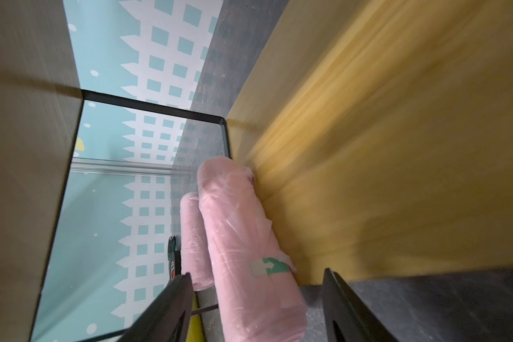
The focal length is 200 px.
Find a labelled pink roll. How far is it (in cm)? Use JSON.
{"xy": [261, 302], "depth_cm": 11.6}
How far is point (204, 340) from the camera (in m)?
0.318
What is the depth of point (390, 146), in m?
0.094
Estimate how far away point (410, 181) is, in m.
0.087
